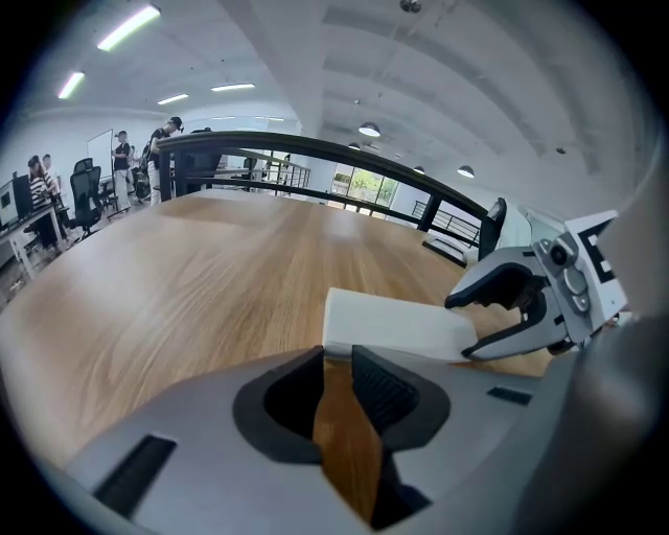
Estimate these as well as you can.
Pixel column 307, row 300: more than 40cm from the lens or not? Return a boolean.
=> False
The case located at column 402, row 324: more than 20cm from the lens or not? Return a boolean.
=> False
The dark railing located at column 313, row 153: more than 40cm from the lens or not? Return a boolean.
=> True
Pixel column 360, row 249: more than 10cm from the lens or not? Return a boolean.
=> True
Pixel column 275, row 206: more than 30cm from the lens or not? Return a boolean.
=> True
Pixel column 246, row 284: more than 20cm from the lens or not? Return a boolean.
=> False
